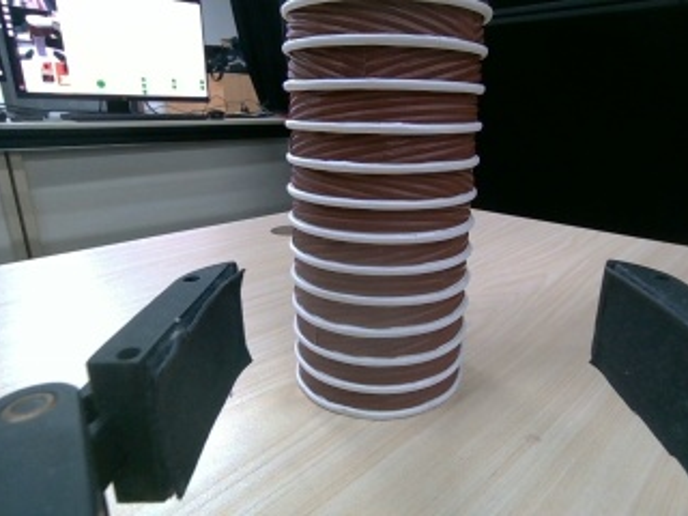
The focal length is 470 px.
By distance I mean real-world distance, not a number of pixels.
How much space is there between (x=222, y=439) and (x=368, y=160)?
5.23 inches

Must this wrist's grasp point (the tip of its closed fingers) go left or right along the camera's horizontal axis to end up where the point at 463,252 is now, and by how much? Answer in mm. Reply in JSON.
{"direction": "right", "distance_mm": 38}

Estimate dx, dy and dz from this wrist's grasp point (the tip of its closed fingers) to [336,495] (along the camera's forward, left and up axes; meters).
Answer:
(0.059, 0.020, -0.080)

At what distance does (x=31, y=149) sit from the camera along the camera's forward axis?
119.5 cm

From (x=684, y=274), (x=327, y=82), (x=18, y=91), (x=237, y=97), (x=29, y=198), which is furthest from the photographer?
(x=237, y=97)

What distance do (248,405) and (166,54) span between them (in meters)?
1.737

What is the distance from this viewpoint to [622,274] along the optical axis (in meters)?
0.087

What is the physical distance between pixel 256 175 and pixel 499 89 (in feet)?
3.549

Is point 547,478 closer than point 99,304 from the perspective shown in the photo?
Yes

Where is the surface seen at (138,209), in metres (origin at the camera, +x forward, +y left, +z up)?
(1.439, 0.614, 0.145)

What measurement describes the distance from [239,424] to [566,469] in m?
0.139

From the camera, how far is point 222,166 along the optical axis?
1.573 m

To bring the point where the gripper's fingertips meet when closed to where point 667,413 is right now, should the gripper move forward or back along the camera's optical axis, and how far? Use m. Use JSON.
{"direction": "back", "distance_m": 0.039}

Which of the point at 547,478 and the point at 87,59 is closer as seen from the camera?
the point at 547,478

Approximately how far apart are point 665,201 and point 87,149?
1356 millimetres

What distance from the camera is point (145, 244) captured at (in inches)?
19.46

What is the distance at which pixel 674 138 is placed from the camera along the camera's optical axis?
0.592m

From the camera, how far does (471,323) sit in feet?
1.000

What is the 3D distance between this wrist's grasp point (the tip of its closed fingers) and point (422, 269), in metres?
0.081

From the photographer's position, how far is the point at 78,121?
4.357 ft

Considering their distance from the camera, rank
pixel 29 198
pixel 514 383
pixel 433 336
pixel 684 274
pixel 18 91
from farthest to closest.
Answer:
pixel 18 91, pixel 29 198, pixel 684 274, pixel 514 383, pixel 433 336

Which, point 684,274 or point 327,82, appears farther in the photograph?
point 684,274

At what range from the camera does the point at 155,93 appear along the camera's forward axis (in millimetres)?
1678

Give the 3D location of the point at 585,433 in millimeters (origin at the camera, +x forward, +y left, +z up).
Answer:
(198, -106, -77)

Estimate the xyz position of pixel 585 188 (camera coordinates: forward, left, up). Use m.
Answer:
(0.680, -0.365, 0.106)

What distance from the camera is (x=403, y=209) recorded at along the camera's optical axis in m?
0.183

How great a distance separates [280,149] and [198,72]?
16.68 inches
